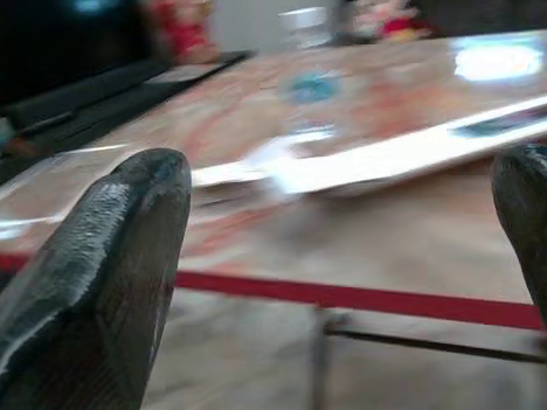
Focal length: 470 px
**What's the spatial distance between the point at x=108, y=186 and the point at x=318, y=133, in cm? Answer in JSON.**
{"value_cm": 46.0}

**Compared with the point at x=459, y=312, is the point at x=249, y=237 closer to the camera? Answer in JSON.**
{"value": false}

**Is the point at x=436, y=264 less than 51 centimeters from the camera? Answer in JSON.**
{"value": true}

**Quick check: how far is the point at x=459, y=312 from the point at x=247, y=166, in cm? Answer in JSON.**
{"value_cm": 24.1}

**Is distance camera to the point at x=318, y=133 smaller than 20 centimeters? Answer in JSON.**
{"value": false}

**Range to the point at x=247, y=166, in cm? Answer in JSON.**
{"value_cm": 44.6}

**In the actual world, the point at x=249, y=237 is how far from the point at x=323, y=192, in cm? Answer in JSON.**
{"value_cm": 6.5}

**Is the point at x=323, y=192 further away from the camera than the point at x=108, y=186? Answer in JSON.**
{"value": true}

